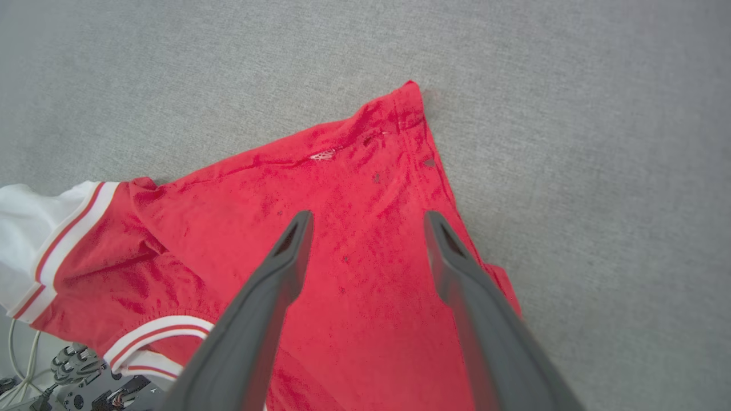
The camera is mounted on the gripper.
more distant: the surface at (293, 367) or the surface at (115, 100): The surface at (115, 100)
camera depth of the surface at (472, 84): 20 cm
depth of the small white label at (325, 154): 21 cm
